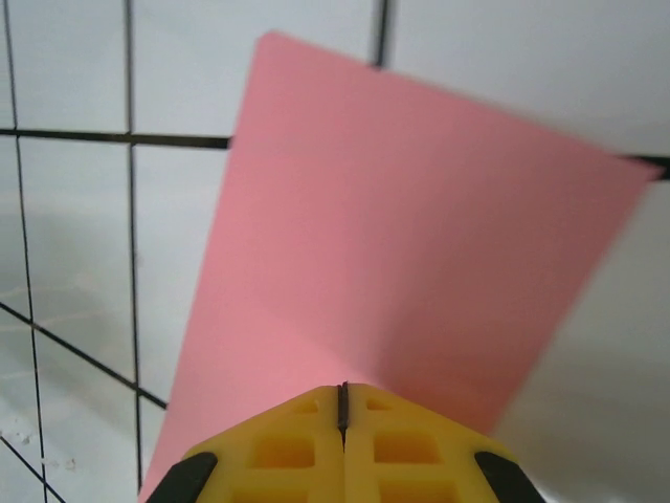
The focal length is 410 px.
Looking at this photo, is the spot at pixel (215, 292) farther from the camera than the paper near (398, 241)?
yep
